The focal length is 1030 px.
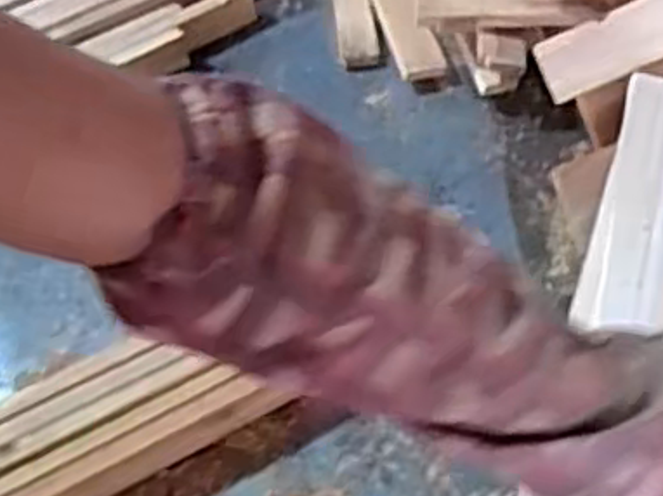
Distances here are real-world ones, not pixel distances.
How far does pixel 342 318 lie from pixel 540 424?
9.5 cm

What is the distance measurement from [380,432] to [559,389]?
347mm

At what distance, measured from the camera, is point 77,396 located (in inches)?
27.78

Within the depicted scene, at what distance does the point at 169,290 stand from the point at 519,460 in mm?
158

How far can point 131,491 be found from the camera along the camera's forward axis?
28.82 inches

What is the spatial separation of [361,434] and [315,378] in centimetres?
33.8

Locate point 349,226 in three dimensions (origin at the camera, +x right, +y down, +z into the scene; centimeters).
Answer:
(0.7, -0.8, 39.4)

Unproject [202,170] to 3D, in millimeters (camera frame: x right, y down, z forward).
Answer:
(-45, -28, 373)

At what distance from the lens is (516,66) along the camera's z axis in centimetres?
84.1

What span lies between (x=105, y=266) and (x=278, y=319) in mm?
67

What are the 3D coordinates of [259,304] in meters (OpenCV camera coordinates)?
(-0.027, 0.021, 0.399)

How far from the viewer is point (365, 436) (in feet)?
2.44

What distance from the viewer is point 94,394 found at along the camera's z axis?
706 millimetres

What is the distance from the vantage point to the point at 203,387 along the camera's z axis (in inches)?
27.92

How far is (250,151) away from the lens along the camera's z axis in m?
0.39

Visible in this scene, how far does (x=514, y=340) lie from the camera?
16.03 inches

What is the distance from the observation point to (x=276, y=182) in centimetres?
37.9

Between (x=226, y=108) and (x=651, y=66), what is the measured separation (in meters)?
0.49
